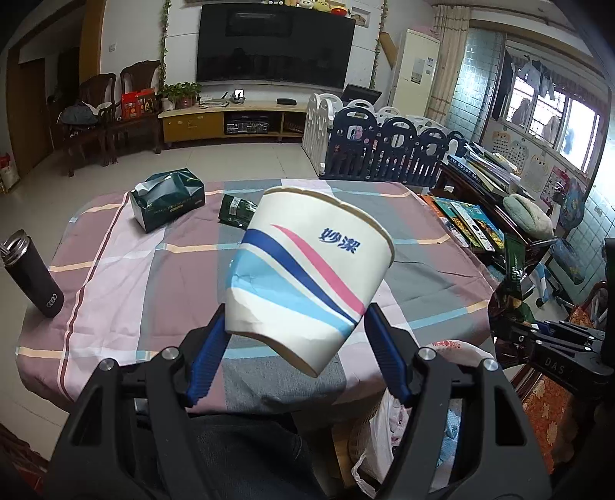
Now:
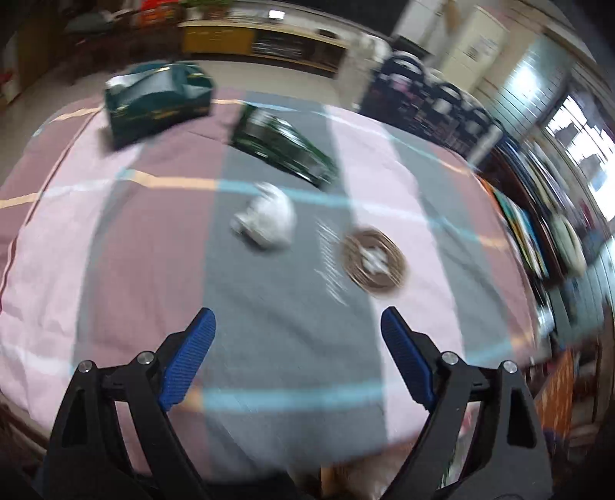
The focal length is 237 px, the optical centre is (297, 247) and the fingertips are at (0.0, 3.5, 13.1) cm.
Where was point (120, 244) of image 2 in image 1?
[165, 284]
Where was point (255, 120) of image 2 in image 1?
[233, 204]
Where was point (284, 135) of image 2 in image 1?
[252, 211]
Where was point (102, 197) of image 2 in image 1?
[148, 261]
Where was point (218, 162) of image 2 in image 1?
[215, 234]
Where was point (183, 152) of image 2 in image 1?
[193, 230]
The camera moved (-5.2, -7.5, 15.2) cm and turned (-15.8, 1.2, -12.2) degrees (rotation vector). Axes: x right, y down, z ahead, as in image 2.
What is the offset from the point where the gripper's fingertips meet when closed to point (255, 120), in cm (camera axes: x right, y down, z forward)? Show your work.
Match in image 1: (233, 204)
Lens distortion: large, but it mostly cancels out here
With the camera's turn undone = (233, 204) rotated by (15.8, -1.2, 12.2) degrees = (240, 116)
Disparity in x = 240 − 255 = -15 px
Pixels from centre = 240 − 297 = -57 px
Depth = (focal length × move right − pixels from centre × move ahead) / disparity = (237 × (-5.2) − (-57) × 15.2) / (-15) = (-1232.4 − (-866.4)) / (-15) = -366 / (-15) = 24.4 cm
Right of the camera ≈ -4.9 cm
Down from the camera ≈ -14.8 cm
From the fingertips = (right, down, depth) − fingertips = (-4.9, -14.8, 24.4) − (0.0, 3.5, 13.1) = (-4.9, -18.3, 11.3) cm
If I closed now, would that point be between the fingertips? no
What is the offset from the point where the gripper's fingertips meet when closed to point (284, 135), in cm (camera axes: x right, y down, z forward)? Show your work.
Match in image 1: (252, 211)
Lens distortion: small
With the camera's turn undone = (252, 211) rotated by (15.8, -1.2, 12.2) degrees = (259, 129)
Disparity in x = 259 − 284 = -25 px
Pixels from centre = 259 − 297 = -38 px
Depth = (focal length × move right − pixels from centre × move ahead) / disparity = (237 × (-5.2) − (-38) × 15.2) / (-25) = (-1232.4 − (-577.6)) / (-25) = -654.8 / (-25) = 26.2 cm
Right of the camera ≈ -1.6 cm
Down from the camera ≈ -13.4 cm
From the fingertips = (right, down, depth) − fingertips = (-1.6, -13.4, 26.2) − (0.0, 3.5, 13.1) = (-1.6, -16.9, 13.1) cm
If I closed now, would that point be between the fingertips? no
